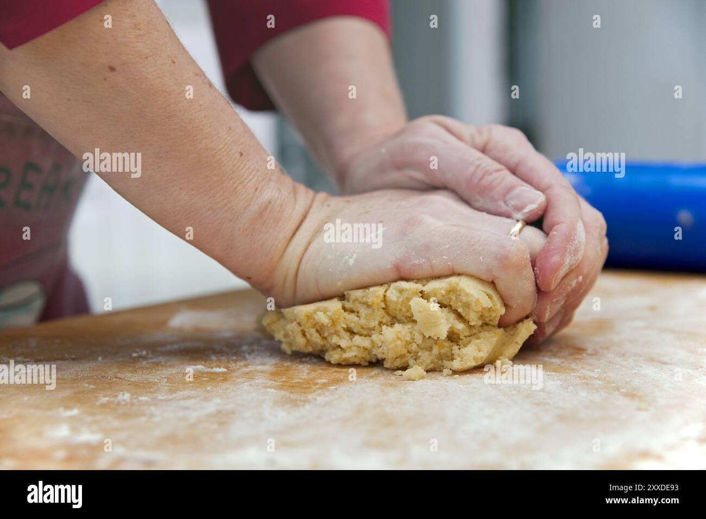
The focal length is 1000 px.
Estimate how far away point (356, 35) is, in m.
0.601
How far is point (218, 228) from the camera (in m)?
0.459
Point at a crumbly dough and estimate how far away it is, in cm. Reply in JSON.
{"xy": [404, 326], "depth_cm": 46.5}
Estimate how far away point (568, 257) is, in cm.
46.3
